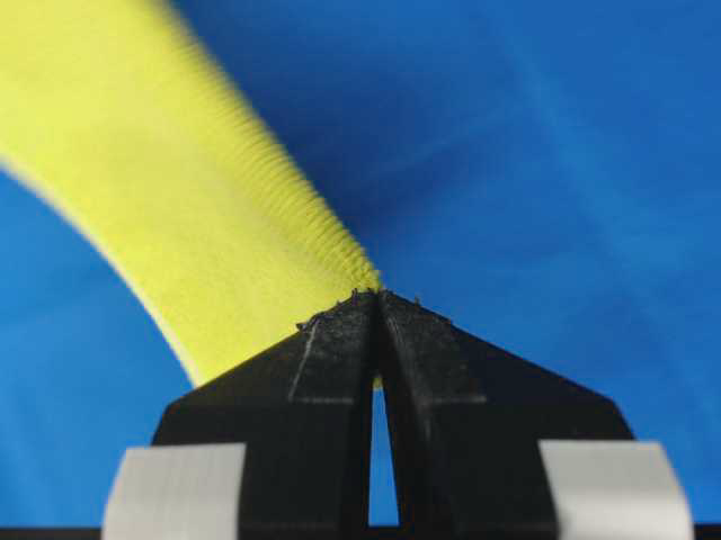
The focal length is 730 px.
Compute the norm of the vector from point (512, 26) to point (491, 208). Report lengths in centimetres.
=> 8.9 cm
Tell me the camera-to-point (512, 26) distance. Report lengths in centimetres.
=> 33.9 cm
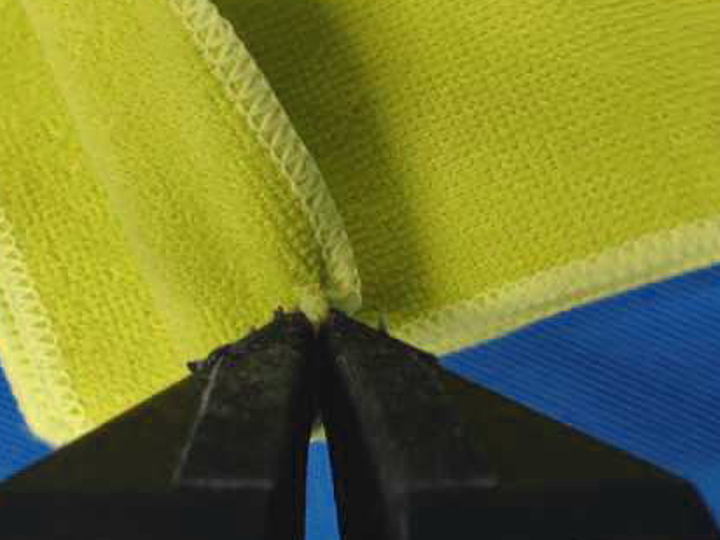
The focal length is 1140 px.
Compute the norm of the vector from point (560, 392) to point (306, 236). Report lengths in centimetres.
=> 7.9 cm
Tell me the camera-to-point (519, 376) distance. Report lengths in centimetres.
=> 22.6 cm
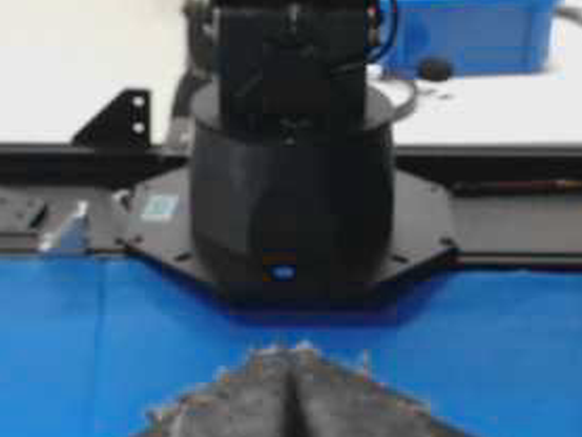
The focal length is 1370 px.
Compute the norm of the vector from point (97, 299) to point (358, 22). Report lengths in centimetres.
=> 20.9 cm
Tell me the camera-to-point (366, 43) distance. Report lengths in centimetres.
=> 73.3 cm
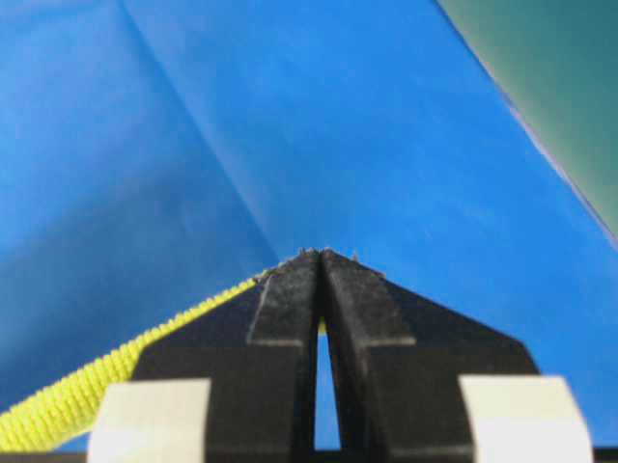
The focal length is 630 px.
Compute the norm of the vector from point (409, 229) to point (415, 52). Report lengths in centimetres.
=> 11.7 cm
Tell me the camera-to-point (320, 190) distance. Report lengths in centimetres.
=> 36.2 cm
